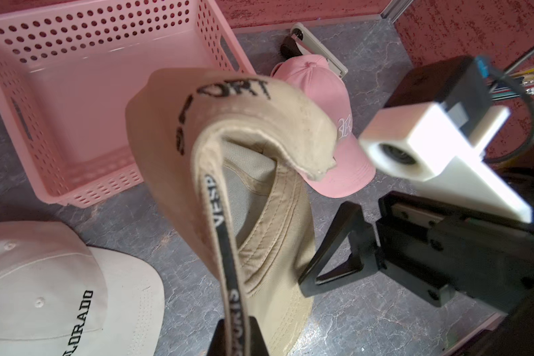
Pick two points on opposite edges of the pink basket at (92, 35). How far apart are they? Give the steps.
Actual size ≈ 34.4 cm
Opposite edges: (4, 124), (230, 27)
Apparent size = √((230 - 4)² + (124 - 27)²) = 246 px
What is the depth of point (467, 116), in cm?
10.0
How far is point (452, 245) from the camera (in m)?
0.135
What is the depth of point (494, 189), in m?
0.110
